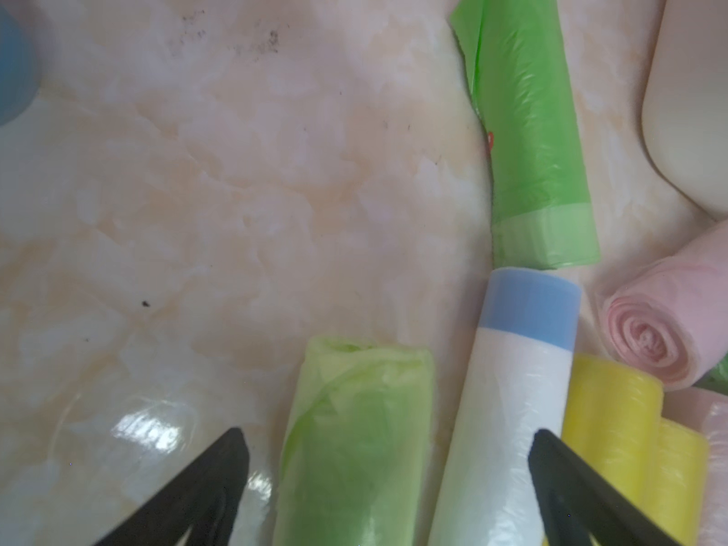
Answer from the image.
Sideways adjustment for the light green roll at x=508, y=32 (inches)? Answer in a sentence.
Lining my fingers up with the light green roll at x=508, y=32 takes a sideways move of 2.3 in right.
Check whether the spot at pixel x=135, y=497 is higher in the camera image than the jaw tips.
No.
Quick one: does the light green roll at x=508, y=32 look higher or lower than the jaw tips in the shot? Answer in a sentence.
The light green roll at x=508, y=32 is higher in the shot.
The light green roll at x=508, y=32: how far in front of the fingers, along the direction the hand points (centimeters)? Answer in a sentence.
The light green roll at x=508, y=32 lies ahead of the gripper tips, along the gripper axis, by 12.0 cm.
